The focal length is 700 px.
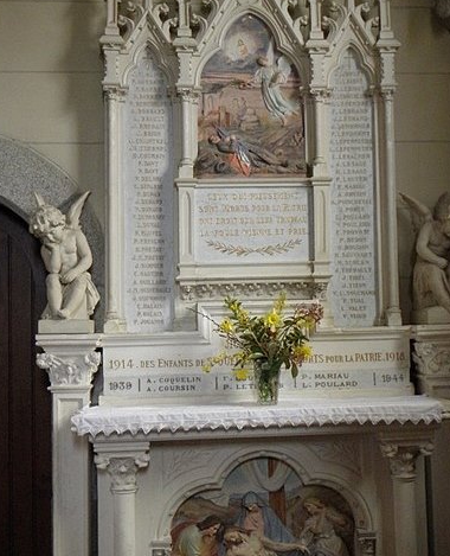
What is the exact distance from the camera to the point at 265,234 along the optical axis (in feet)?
12.7

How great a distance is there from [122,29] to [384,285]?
206 centimetres

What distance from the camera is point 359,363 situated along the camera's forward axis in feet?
12.4

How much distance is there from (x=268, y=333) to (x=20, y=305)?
60.0 inches

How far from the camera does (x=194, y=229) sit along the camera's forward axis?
12.6ft

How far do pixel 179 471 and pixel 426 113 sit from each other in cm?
249

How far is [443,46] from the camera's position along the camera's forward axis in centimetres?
419

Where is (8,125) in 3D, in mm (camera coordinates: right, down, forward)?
(-1213, -857, 3985)

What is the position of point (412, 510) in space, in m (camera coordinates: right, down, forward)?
(0.93, 1.15, 3.47)

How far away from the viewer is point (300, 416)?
131 inches

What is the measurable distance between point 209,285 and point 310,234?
637 mm

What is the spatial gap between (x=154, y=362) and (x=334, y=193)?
4.50 feet

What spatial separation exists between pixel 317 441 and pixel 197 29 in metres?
2.40

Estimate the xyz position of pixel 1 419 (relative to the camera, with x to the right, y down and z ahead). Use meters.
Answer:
(-1.28, 0.81, 4.02)

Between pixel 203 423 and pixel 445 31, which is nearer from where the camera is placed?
pixel 203 423

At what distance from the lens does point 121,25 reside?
12.9 ft

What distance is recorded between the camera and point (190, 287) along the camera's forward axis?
3.78m

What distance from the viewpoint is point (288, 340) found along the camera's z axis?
346 centimetres

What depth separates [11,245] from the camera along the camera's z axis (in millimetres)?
4088

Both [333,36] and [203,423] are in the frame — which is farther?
[333,36]
